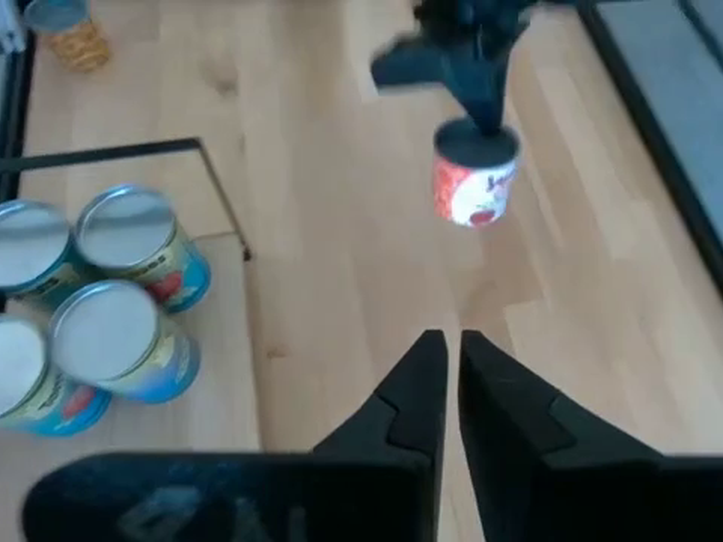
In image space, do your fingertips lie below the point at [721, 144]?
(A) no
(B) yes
B
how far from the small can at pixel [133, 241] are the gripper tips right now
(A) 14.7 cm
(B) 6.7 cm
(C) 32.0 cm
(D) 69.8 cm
C
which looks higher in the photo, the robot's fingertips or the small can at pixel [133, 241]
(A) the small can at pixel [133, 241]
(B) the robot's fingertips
A
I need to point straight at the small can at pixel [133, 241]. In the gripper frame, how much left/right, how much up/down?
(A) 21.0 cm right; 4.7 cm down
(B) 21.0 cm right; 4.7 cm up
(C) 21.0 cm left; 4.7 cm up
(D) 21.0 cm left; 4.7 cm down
D
